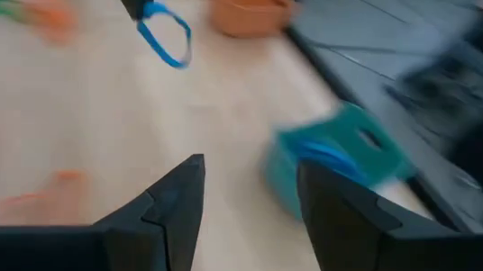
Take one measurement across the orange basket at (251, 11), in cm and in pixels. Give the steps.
Physical size ≈ 14.8 cm
Edges: (210, 6), (293, 12)
Size in pixels = √((293 − 210)² + (12 − 6)²) = 83 px
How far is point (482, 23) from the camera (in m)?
2.01
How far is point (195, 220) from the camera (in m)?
0.09
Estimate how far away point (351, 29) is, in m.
3.06
